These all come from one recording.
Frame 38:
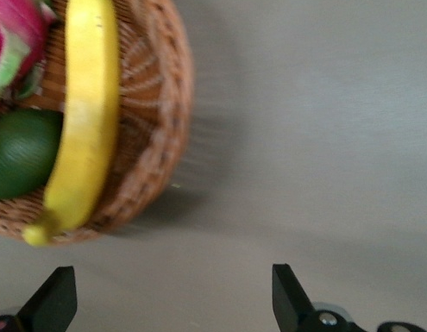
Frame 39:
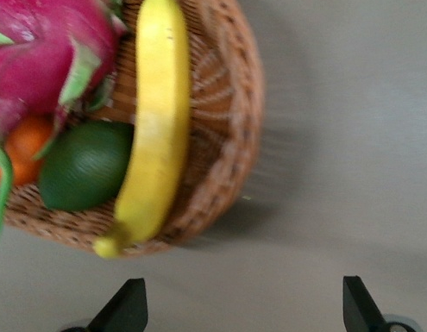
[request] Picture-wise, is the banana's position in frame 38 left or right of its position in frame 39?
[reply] left
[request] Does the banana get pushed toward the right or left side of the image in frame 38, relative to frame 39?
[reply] left
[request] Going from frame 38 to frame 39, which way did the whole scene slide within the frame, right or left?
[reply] right
